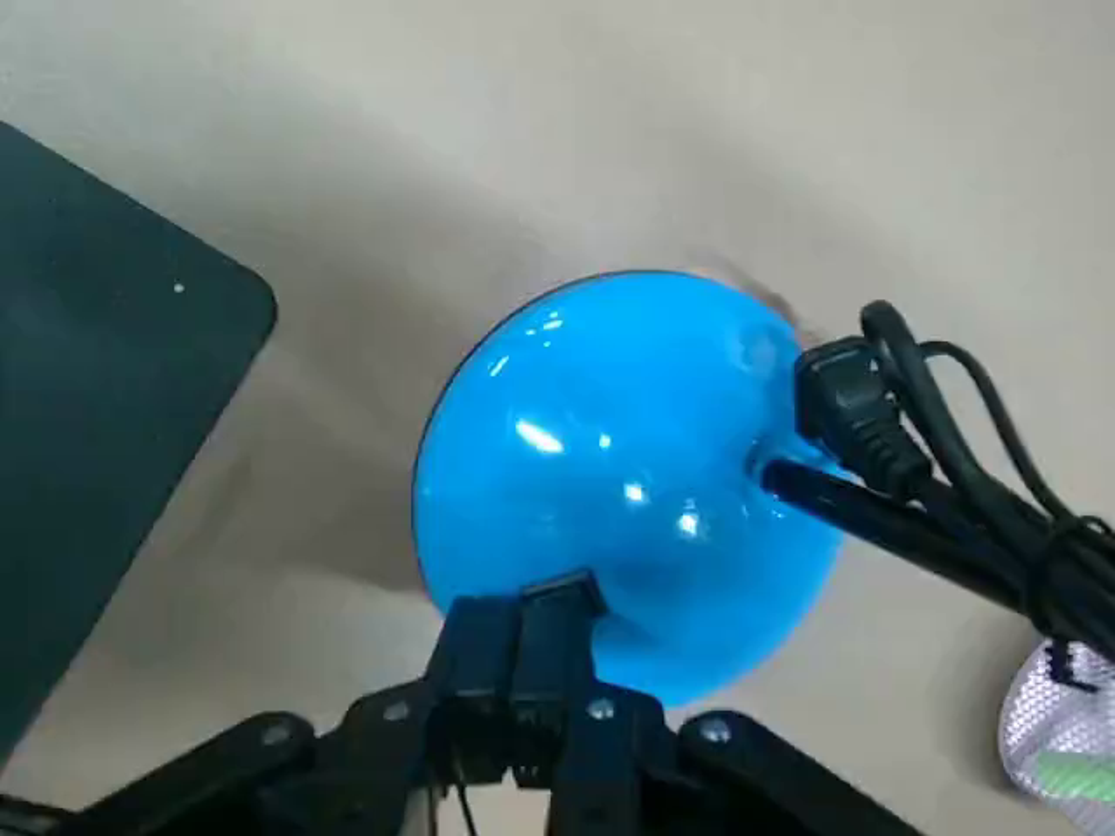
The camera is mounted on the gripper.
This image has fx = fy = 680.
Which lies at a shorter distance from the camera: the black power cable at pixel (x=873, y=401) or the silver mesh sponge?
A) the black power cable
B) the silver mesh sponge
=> A)
